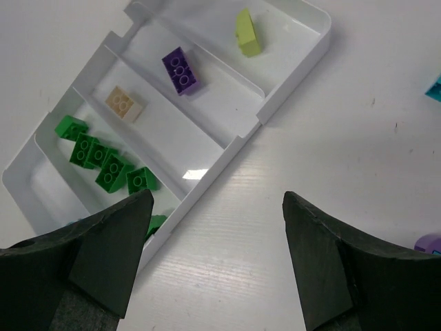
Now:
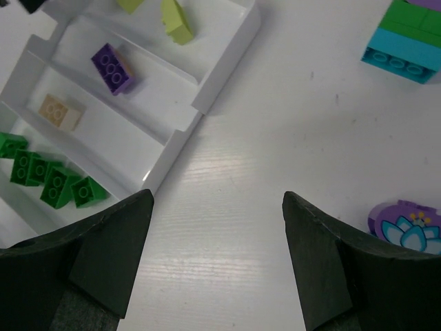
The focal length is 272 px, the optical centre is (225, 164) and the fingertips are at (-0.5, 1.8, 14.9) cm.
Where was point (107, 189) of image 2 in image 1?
[162, 182]
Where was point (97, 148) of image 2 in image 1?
[154, 142]
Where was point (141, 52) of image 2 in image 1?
[210, 59]
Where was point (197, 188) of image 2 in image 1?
[246, 193]
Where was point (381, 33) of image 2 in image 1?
out of view
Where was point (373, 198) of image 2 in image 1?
[422, 228]
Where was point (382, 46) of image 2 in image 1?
out of view
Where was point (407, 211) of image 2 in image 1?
out of view
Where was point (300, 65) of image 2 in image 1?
[362, 91]
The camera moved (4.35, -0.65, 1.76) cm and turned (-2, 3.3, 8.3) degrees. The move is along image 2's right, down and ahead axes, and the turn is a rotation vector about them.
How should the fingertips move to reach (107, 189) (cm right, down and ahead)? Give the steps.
Match in image 1: (162, 182)
Lens distortion: small
Corrected for the turn = (162, 182) rotated by (2, -3.3, -8.3) degrees = (148, 183)
Parallax in x = 148 − 107 = 41 px
Pixels from centre = 148 − 225 = -77 px
Depth = (focal length × move right − pixels from centre × move ahead) ÷ parallax = (272 × 4.35 − (-77) × 1.76) ÷ 41 = (1183.2 − (-135.52)) ÷ 41 = 1318.72 ÷ 41 = 32.2 cm
Right of the camera ≈ -14.1 cm
Down from the camera ≈ 3.1 cm
Offset = (right, down, depth) − fingertips = (-14.1, 3.1, 32.2) − (-0.5, 1.8, 14.9) = (-13.6, 1.3, 17.3) cm
Between the fingers? no
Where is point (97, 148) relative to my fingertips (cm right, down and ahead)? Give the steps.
Match in image 1: (154, 142)
Lens distortion: small
Corrected for the turn = (154, 142) rotated by (2, -3.3, -8.3) degrees = (134, 144)
Parallax in x = 134 − 97 = 37 px
Pixels from centre = 134 − 225 = -91 px
Depth = (focal length × move right − pixels from centre × move ahead) ÷ parallax = (272 × 4.35 − (-91) × 1.76) ÷ 37 = (1183.2 − (-160.16)) ÷ 37 = 1343.36 ÷ 37 = 36.3 cm
Right of the camera ≈ -17.3 cm
Down from the camera ≈ -2.1 cm
Offset = (right, down, depth) − fingertips = (-17.3, -2.1, 36.3) − (-0.5, 1.8, 14.9) = (-16.8, -3.9, 21.4) cm
Between the fingers? no
